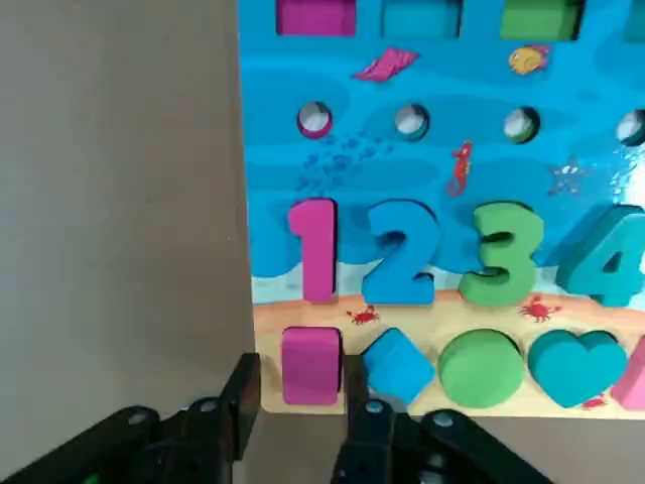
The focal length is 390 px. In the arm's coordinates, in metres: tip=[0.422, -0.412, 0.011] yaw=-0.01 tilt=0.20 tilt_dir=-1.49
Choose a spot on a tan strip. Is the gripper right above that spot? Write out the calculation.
Tan strip: at (403, 315)
Spot straight below the gripper: (303, 374)
Gap right in the image: about 0.040 m
Gap up in the image: about 0.025 m
Image right, in the arm's axes = (cos(yaw), sin(yaw)) = (cos(-0.01), sin(-0.01)) = (1.000, -0.010)
Image up, in the arm's axes = (-sin(yaw), cos(yaw)) = (0.010, 1.000)
Move = gap right * image right + gap up * image up = 0.040 * (1.000, -0.010) + 0.025 * (0.010, 1.000) = (0.040, 0.025) m
Target = tip + move = (0.422, -0.412) + (0.040, 0.025) = (0.462, -0.387) m
Distance to move = sqrt(0.040^2 + 0.025^2) = 0.047 m
Lined up (within 0.02 m)? 0.047 >= 0.02, so no
